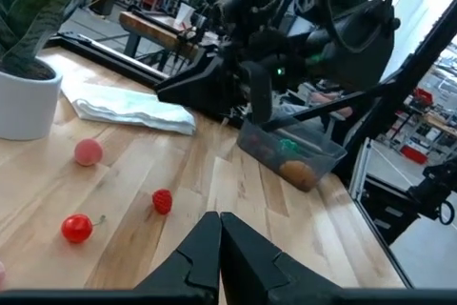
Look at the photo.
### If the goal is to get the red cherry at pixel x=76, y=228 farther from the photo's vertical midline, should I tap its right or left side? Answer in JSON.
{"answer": "right"}

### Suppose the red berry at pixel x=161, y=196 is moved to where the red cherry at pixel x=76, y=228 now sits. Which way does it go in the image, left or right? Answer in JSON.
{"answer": "left"}

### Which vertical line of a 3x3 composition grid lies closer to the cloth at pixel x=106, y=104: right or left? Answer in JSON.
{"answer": "left"}

